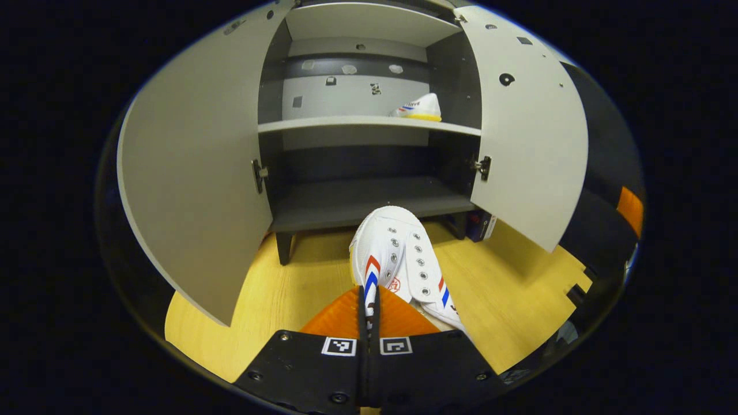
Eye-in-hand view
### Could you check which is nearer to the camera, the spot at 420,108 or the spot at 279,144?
The spot at 420,108

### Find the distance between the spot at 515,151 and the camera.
25.4 cm

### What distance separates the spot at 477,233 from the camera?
42.4 cm

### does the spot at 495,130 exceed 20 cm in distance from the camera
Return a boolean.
True

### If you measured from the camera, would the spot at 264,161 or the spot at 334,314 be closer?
The spot at 334,314

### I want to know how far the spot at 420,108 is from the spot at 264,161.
32.9 cm

